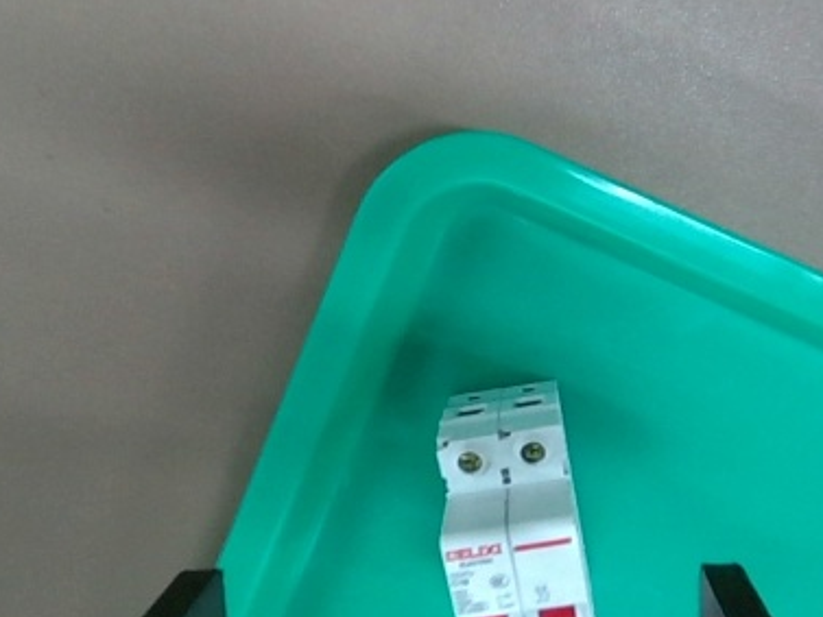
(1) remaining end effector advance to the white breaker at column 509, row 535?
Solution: 5.3 cm
